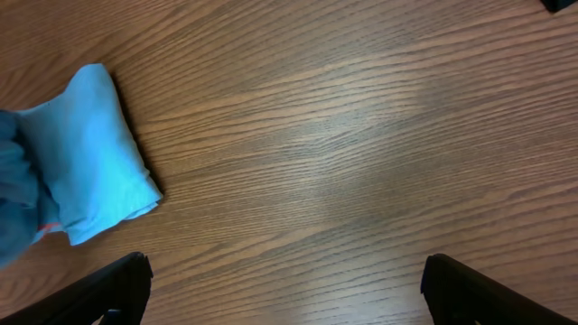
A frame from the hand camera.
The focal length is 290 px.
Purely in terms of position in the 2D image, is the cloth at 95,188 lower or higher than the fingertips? higher
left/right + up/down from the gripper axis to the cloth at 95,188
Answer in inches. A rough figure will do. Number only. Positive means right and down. [-9, 4]
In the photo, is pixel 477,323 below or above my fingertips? below
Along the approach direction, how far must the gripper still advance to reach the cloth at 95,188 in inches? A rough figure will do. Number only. 8
